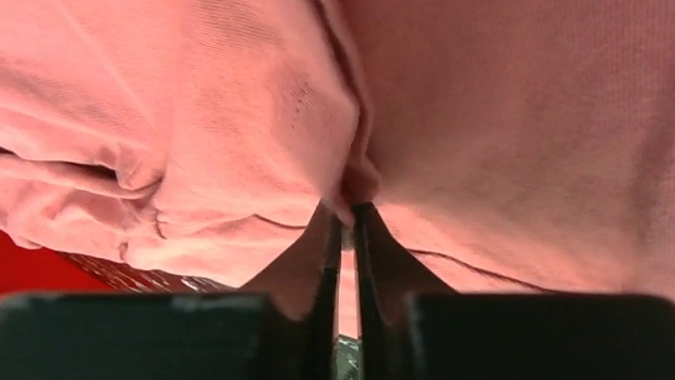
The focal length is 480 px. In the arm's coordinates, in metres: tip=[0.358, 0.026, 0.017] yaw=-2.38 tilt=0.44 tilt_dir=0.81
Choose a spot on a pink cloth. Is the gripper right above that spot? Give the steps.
Pink cloth: pixel (169, 86)
Going straight down, the gripper lands at: (347, 207)
Gap right in the picture: about -0.057 m
Gap up in the picture: about 0.030 m
Picture right, in the arm's axes = (cos(yaw), sin(yaw)) = (cos(-2.38), sin(-2.38)) = (-0.724, -0.690)
Picture up, in the arm's axes = (-sin(yaw), cos(yaw)) = (0.690, -0.724)
Move = gap right * picture right + gap up * picture up = -0.057 * (-0.724, -0.690) + 0.030 * (0.690, -0.724) = (0.062, 0.018) m
Goal = tip + move = (0.358, 0.026) + (0.062, 0.018) = (0.420, 0.044) m
Length of the move = sqrt(0.062^2 + 0.018^2) = 0.065 m
Lined up (within 0.02 m)? 0.065 >= 0.02, so no
